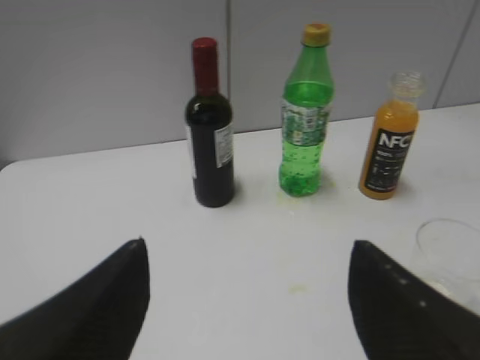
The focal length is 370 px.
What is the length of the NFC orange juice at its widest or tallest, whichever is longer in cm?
18.7 centimetres

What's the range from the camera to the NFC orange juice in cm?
47.6 centimetres

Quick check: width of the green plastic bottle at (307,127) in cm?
6.1 centimetres

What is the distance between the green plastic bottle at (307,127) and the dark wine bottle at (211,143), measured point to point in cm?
12.4 centimetres

